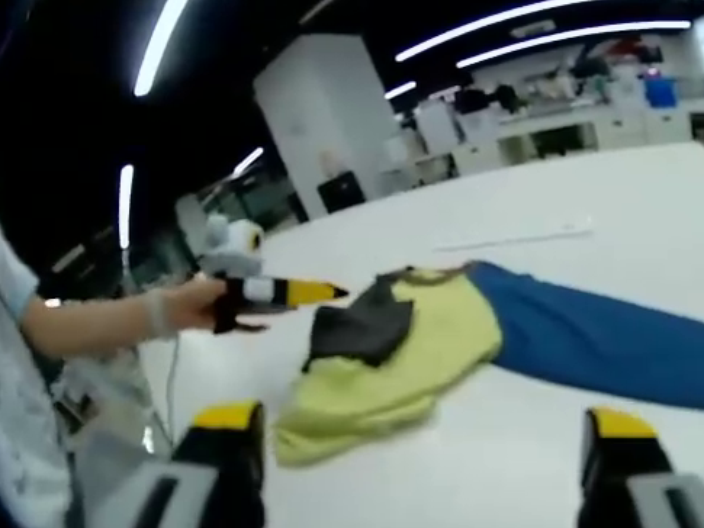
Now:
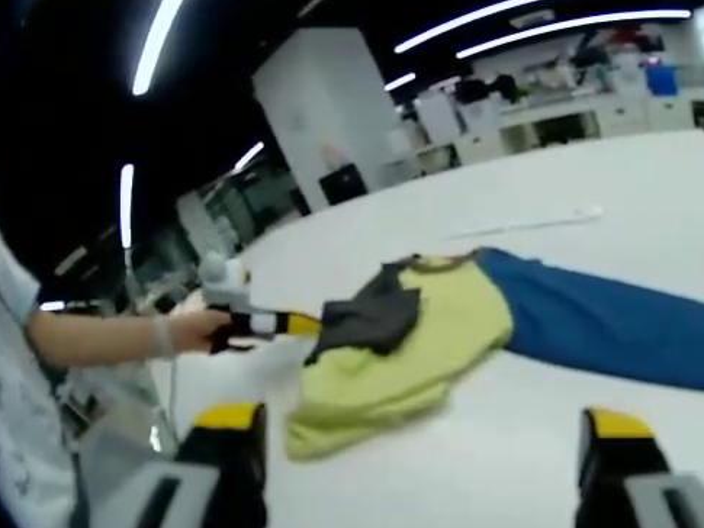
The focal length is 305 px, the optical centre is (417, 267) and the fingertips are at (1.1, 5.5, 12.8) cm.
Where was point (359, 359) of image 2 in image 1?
[350, 369]
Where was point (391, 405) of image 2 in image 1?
[379, 415]
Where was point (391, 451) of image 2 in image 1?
[380, 460]
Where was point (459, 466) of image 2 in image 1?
[445, 476]
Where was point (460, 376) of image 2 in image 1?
[448, 389]
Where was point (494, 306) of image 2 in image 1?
[484, 320]
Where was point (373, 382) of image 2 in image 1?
[363, 392]
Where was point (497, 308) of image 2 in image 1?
[486, 322]
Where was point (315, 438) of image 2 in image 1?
[304, 445]
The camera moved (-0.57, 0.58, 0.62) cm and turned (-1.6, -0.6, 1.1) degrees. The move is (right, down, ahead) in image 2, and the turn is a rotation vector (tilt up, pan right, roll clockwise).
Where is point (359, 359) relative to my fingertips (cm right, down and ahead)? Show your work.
Match in image 1: (350, 369)
Lens distortion: small
With the camera's turn undone = (350, 369) rotated by (1.6, 0.6, -1.1) degrees = (356, 361)
Disparity in x = 356 − 359 = -3 px, too small to triangulate
Estimated depth ≈ 32.1 cm
Right of the camera ≈ -6.4 cm
Down from the camera ≈ 10.1 cm
From the fingertips = (right, down, depth) − fingertips = (-6.4, 10.1, 32.1) − (1.1, 5.5, 12.8) = (-7.5, 4.6, 19.3) cm
Between the fingers? no
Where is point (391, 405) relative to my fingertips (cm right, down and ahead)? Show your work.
Match in image 1: (379, 415)
Lens distortion: too large to triangulate
Estimated depth ≈ 25.9 cm
Right of the camera ≈ -2.4 cm
Down from the camera ≈ 12.6 cm
From the fingertips = (right, down, depth) − fingertips = (-2.4, 12.6, 25.9) − (1.1, 5.5, 12.8) = (-3.5, 7.1, 13.1) cm
Between the fingers? no
